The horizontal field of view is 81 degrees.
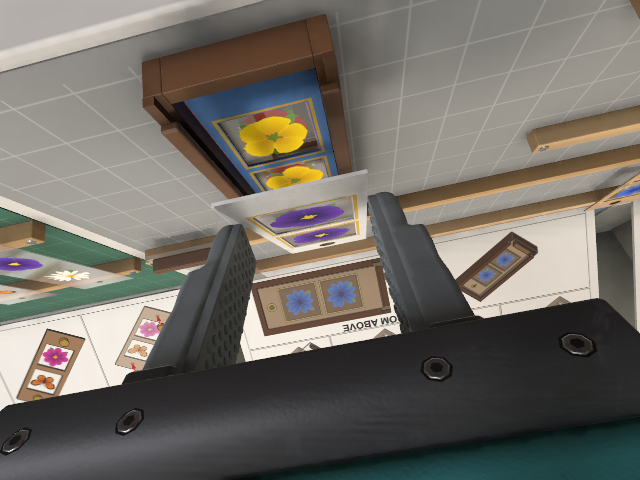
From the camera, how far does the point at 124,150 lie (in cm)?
17.8

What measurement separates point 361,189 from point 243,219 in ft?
0.149

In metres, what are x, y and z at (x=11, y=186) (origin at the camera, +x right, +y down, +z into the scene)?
(-0.156, -0.027, 0.190)

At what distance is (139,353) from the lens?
468 millimetres

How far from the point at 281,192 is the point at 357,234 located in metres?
0.112

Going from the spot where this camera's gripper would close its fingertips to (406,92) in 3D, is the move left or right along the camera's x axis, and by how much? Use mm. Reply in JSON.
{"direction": "right", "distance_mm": 44}

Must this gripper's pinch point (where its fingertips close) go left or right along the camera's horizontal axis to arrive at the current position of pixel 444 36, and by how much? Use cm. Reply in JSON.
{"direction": "right", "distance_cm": 5.2}

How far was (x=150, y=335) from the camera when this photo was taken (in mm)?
461

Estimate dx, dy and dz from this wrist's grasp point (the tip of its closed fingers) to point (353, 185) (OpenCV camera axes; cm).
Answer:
(1.5, -1.4, -2.8)

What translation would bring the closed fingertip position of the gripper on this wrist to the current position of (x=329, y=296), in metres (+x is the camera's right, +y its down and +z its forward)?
(0.015, 0.070, 0.287)

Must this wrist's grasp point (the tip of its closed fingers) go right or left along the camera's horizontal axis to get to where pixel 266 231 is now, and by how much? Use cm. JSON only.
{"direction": "left", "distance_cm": 2.0}

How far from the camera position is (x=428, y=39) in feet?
0.473

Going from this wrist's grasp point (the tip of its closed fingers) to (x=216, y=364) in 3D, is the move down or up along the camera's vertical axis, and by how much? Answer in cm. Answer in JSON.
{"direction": "down", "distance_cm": 3.7}

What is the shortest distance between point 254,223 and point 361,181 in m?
0.050

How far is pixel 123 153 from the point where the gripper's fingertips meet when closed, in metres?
0.101

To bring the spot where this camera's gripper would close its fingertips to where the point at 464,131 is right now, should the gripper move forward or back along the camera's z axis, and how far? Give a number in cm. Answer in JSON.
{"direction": "forward", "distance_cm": 6.3}

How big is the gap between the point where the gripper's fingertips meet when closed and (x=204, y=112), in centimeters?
6.2

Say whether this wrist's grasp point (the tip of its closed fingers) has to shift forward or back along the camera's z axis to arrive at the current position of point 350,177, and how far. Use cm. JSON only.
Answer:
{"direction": "back", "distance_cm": 3.7}

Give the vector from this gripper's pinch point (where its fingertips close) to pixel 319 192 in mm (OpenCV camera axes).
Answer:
(4, -12, -28)

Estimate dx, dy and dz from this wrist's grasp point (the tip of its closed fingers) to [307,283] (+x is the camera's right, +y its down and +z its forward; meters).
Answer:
(-0.010, 0.055, 0.285)
